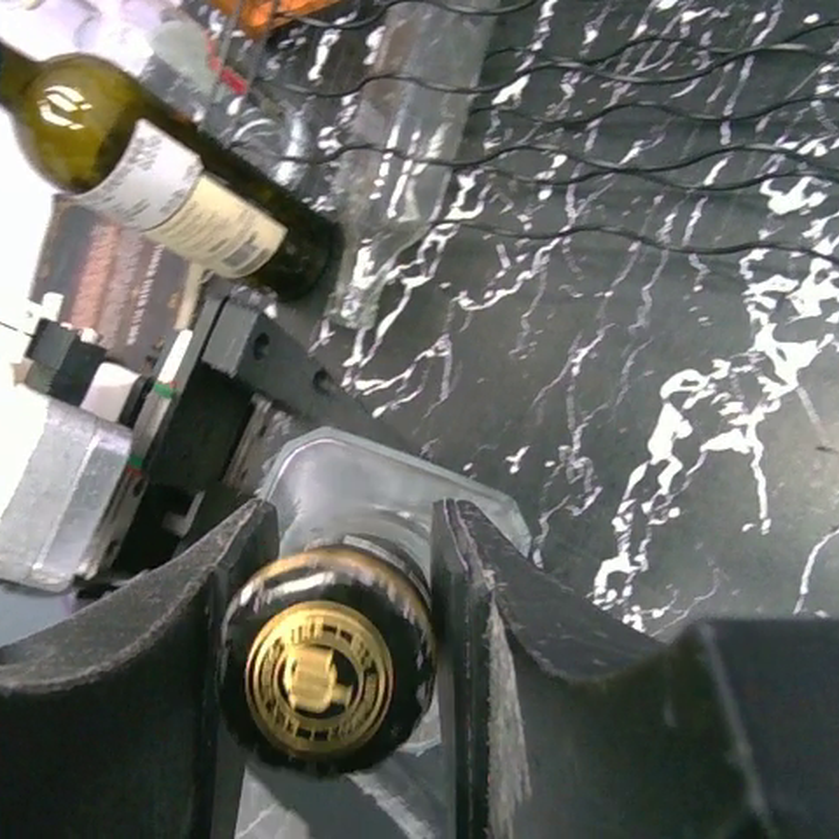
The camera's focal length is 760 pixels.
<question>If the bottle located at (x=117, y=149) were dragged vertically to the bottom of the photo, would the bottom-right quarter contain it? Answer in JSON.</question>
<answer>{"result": "no"}</answer>
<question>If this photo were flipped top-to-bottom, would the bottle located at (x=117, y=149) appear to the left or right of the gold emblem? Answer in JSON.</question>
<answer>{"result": "left"}</answer>
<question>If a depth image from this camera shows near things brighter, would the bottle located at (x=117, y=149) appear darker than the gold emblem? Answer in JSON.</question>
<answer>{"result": "yes"}</answer>
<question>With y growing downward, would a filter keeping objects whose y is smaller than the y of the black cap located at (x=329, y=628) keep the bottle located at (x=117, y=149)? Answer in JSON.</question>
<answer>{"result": "yes"}</answer>
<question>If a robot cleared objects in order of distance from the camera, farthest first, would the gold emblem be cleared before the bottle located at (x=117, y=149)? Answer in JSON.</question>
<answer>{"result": "no"}</answer>
